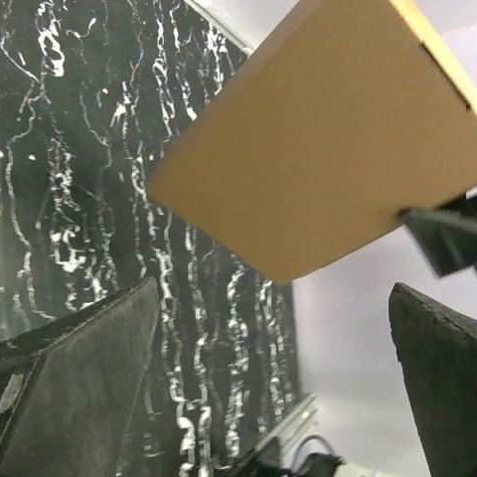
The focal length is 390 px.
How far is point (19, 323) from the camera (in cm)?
32.3
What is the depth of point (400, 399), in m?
0.810
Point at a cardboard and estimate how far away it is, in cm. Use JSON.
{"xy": [353, 121], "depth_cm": 27.8}
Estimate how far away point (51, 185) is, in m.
0.360
